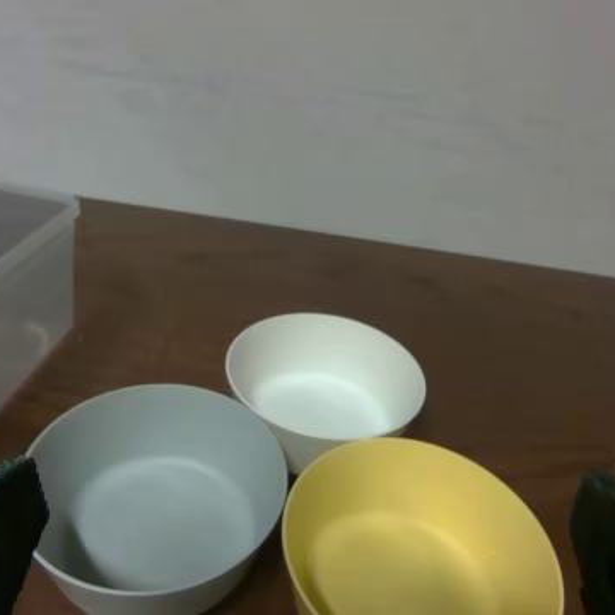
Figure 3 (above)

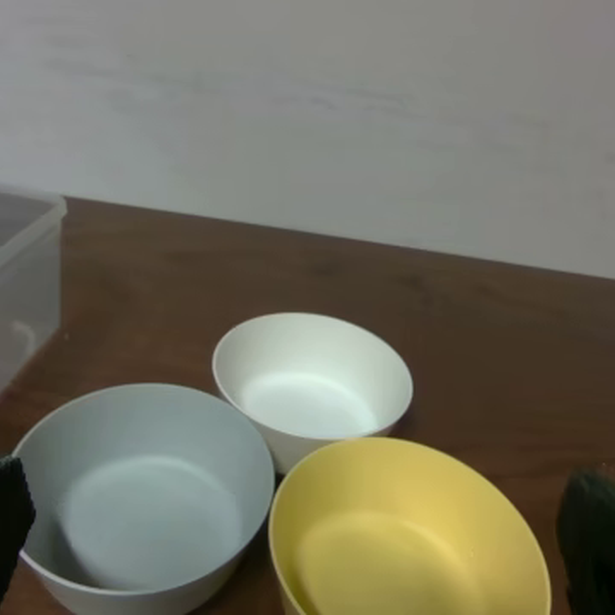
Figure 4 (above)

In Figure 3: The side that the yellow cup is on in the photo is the right.
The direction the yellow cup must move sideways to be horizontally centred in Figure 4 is left.
